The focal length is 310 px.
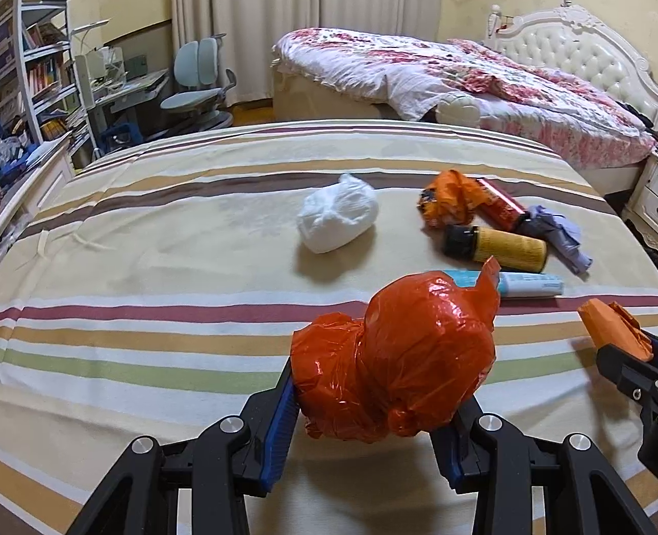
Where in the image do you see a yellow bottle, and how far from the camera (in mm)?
[501,248], 174 mm

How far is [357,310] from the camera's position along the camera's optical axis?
167mm

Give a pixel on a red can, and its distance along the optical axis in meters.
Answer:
(499, 202), 0.212 meters

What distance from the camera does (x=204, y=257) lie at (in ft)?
0.669

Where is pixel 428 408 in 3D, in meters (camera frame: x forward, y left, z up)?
(0.067, -0.023, -0.034)

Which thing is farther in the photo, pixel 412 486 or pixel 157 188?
pixel 157 188

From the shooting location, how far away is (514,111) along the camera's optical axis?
617mm

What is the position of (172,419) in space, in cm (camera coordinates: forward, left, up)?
(12.4, 7.7, -7.1)

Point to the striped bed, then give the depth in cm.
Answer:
(152,261), 20.5 cm

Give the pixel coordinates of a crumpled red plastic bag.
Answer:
(397, 358)

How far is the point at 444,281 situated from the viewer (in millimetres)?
76

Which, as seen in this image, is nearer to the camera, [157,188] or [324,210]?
[324,210]

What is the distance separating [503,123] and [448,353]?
77.0 centimetres

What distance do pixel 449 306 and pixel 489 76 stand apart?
79.3 centimetres

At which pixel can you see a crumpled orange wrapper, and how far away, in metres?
(445, 199), 0.183 metres

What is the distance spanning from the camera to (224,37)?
1.979 meters

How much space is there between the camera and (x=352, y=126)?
37.3 centimetres

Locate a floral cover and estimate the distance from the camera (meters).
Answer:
[458, 77], 0.622 meters

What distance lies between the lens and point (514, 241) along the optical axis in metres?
0.173

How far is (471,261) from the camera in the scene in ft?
0.624

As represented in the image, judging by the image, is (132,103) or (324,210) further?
(132,103)

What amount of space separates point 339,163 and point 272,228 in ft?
0.376

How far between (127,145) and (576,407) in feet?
6.643
